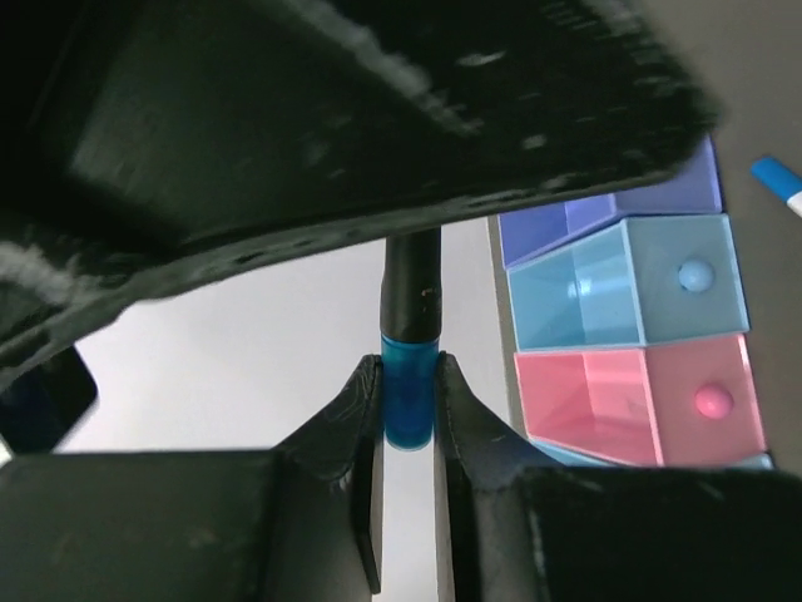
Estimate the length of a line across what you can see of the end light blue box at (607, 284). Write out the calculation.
Real size ~ 17.9 cm
Edge pixels: (510, 296), (736, 270)
Size in pixels = sqrt((736 - 510)**2 + (296 - 270)**2) = 227 px
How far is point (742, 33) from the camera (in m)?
0.275
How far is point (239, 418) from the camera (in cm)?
56.3
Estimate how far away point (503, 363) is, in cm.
64.3
